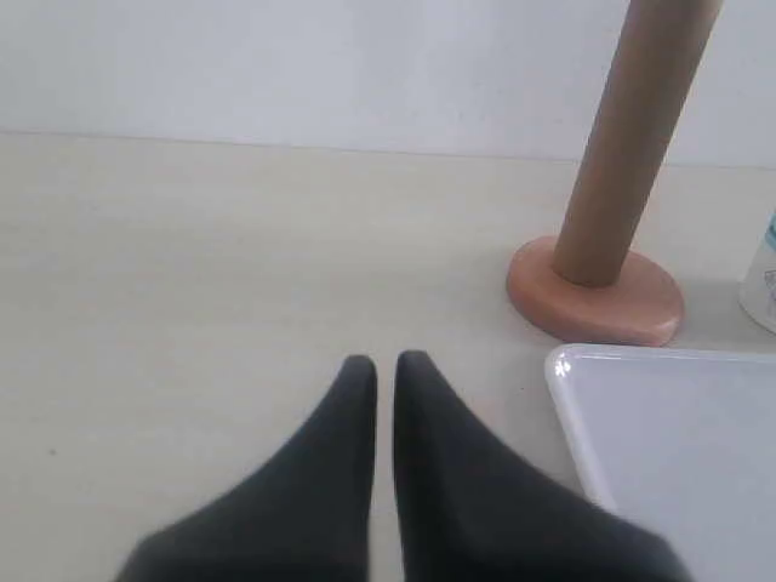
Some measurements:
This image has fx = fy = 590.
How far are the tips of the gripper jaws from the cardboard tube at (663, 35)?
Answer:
32.8 centimetres
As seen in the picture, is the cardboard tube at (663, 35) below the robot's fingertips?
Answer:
no
